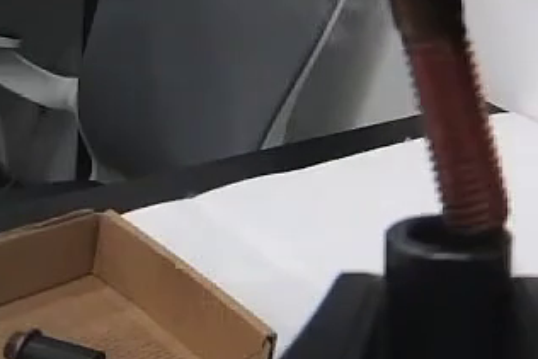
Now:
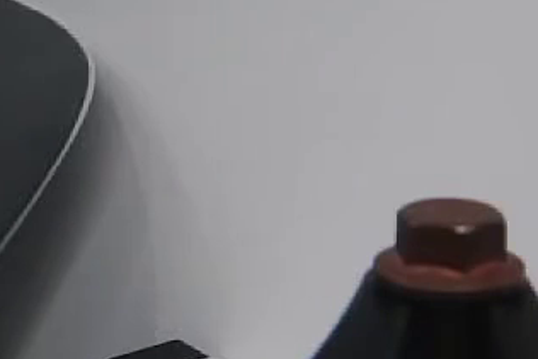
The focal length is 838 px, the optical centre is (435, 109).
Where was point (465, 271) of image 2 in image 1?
moved
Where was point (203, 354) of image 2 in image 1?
[504, 110]
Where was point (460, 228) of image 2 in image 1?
moved
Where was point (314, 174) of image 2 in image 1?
out of view
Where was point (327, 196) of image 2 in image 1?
out of view
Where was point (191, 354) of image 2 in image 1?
[493, 112]
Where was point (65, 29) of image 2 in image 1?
out of view
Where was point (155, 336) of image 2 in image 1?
hidden
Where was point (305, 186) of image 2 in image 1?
out of view
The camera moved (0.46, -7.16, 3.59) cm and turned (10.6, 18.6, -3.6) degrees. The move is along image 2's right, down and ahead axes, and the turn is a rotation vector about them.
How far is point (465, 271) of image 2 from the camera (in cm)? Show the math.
Same point in image 1: it moved, so can't triangulate
Depth ≈ 11.1 cm
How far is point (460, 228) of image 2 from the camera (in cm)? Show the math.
Same point in image 1: it moved, so can't triangulate
Depth ≈ 10.9 cm
